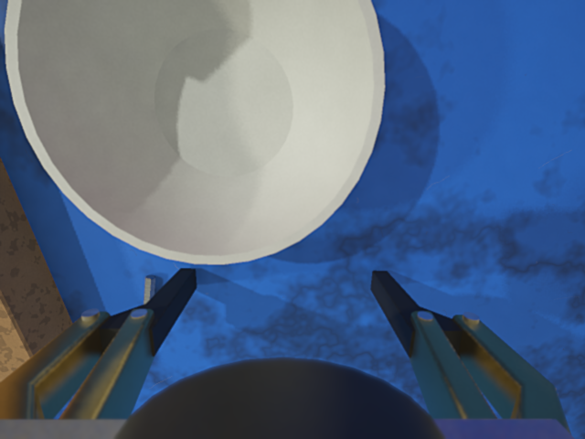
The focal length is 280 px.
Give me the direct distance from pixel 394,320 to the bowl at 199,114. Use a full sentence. A string stretched from pixel 394,320 to the bowl at 199,114 would measure 0.106 m.
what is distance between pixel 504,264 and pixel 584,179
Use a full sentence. The vector from pixel 504,264 to pixel 584,179 has a length of 0.049 m.
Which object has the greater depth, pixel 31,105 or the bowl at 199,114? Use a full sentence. Between pixel 31,105 and the bowl at 199,114, the one lying at greater depth is the bowl at 199,114.
